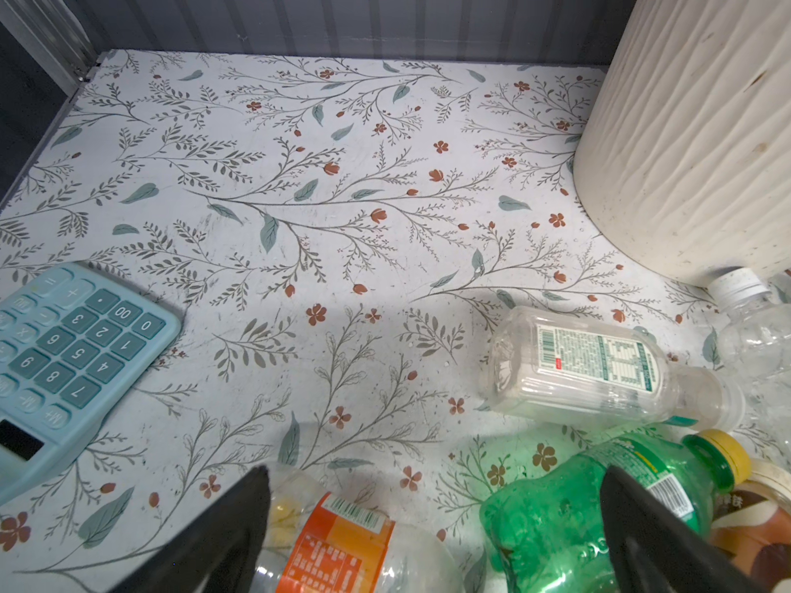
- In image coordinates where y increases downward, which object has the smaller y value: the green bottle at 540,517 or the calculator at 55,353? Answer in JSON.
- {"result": "the calculator"}
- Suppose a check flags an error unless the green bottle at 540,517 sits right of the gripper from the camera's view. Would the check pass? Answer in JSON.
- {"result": "yes"}
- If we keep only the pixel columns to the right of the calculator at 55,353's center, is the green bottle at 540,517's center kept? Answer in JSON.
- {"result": "yes"}
